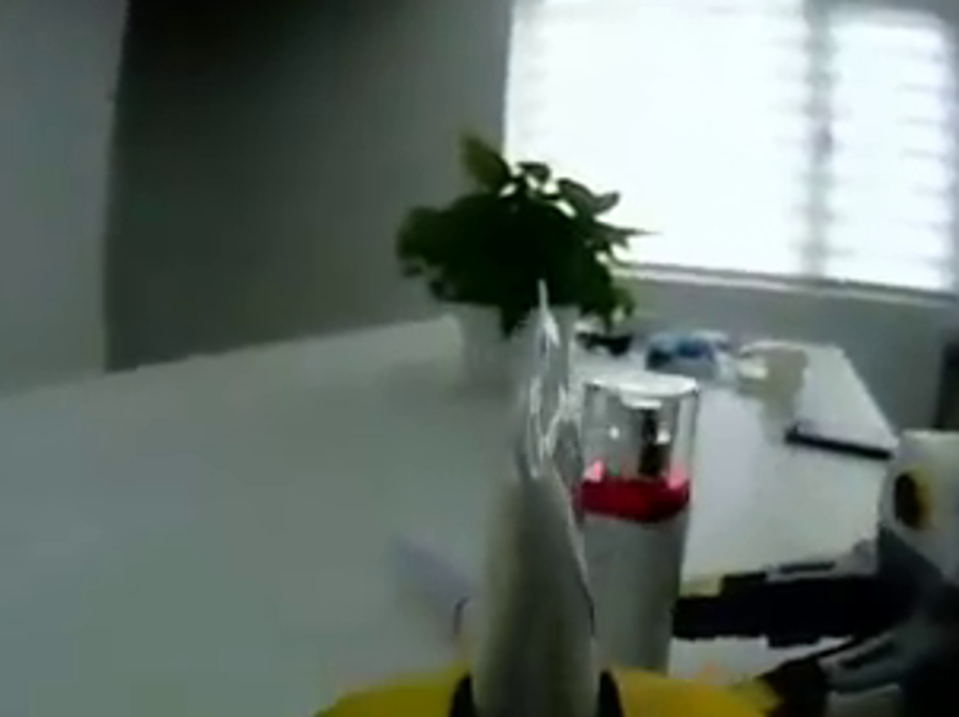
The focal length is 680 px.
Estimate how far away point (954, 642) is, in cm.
20.9
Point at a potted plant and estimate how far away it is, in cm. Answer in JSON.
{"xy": [525, 236], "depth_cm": 95.6}
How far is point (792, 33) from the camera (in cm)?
210.5
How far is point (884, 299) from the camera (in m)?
2.101
